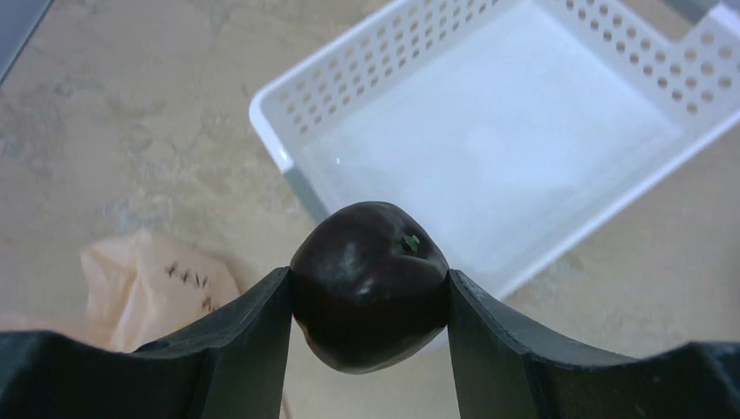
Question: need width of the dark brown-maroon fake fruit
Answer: Around 5.5 cm across.

